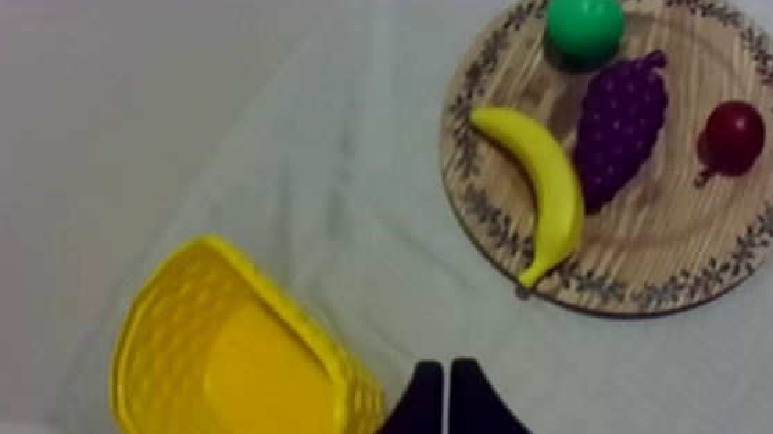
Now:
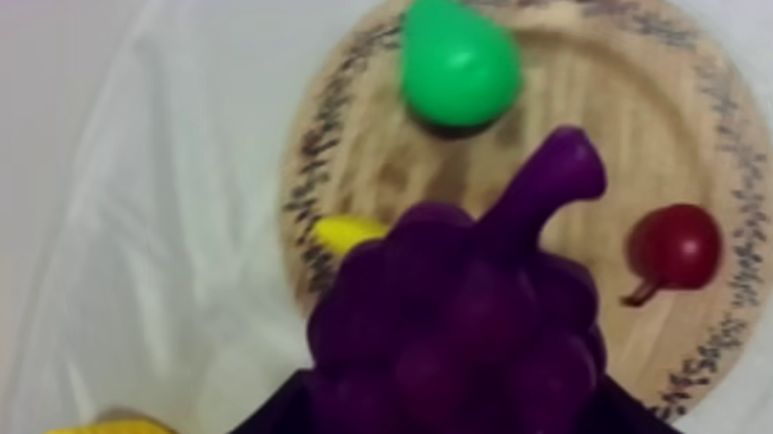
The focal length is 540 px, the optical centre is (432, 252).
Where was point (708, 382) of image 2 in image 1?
[768, 244]
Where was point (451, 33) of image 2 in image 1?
out of view
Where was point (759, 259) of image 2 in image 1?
out of view
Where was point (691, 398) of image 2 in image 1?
[756, 257]
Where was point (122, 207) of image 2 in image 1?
[306, 117]
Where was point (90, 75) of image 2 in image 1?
[305, 21]
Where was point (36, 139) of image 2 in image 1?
[254, 48]
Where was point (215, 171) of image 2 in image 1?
[394, 91]
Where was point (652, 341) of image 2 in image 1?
[720, 214]
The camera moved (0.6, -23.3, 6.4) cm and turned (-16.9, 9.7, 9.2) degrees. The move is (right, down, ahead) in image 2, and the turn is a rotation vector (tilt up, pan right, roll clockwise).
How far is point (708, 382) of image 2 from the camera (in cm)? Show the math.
In image 1: (768, 244)
Lens distortion: too large to triangulate
Depth: about 31.0 cm
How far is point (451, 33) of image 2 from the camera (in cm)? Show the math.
In image 1: out of view, so can't triangulate
Depth: about 27.9 cm
